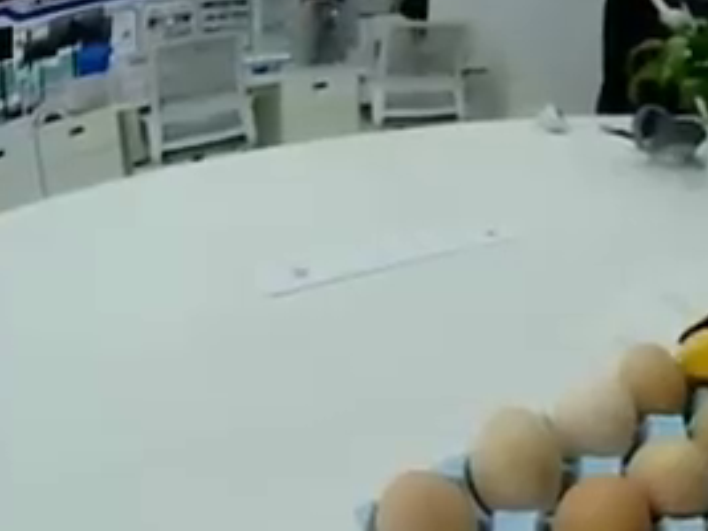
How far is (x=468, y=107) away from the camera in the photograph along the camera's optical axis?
3048 mm

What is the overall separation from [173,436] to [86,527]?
0.268 ft

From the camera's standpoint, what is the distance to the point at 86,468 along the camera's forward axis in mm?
297

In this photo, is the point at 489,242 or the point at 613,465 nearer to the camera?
the point at 613,465

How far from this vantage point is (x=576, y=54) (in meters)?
3.02

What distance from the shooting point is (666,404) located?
0.24m

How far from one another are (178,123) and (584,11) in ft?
7.80

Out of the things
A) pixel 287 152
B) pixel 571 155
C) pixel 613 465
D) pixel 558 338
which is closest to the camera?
pixel 613 465

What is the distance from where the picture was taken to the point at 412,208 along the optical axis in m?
0.67

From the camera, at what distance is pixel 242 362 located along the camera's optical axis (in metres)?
0.39

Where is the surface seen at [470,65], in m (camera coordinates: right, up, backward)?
(0.645, 1.209, -3.184)

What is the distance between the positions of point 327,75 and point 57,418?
8.239 feet

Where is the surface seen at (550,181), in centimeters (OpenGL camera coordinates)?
(26.9, 12.0, -74.6)

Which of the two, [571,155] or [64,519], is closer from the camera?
[64,519]

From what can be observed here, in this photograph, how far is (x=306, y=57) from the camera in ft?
10.80

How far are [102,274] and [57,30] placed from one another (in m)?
5.20

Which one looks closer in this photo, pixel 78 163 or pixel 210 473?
pixel 210 473

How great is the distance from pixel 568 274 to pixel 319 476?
30.2 centimetres

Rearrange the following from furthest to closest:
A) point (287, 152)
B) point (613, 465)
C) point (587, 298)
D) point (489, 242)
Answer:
point (287, 152) > point (489, 242) > point (587, 298) > point (613, 465)

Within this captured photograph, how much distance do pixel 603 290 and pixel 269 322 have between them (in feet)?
0.91

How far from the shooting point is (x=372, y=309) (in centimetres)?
44.3

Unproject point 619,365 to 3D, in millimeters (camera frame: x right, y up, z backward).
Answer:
(134, -50, -260)

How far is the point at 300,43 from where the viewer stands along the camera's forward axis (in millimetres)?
3280
